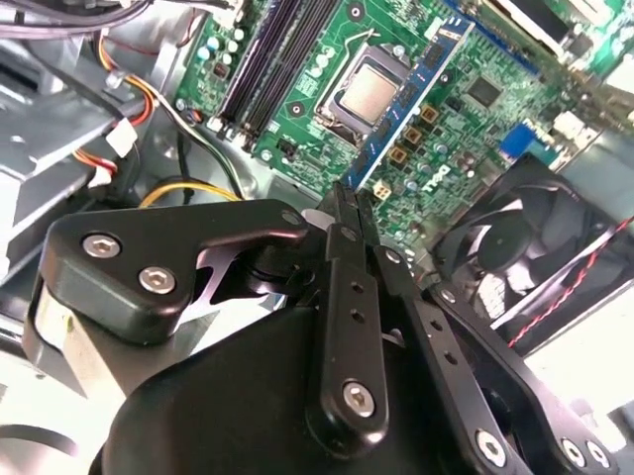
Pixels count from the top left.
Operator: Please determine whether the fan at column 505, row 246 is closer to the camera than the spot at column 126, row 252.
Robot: No
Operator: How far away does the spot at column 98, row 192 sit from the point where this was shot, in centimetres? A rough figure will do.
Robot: 27 centimetres
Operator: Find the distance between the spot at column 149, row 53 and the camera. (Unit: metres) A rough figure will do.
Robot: 0.28 metres
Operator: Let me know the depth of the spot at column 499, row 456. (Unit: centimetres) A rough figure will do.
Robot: 7 centimetres
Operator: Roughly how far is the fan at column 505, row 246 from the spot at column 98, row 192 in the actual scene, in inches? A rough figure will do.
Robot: 10 inches
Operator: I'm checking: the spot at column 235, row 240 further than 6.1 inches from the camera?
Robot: No
